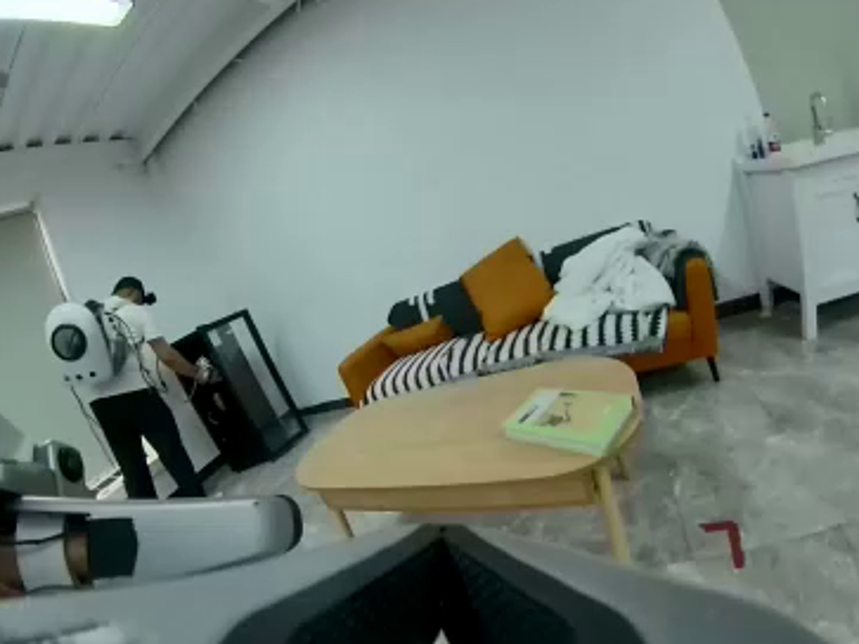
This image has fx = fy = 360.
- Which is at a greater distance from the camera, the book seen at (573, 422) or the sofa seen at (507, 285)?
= sofa
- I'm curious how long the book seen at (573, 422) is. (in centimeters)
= 26.0
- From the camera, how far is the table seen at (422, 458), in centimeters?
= 82.4
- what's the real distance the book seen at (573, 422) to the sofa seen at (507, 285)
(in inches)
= 44.3
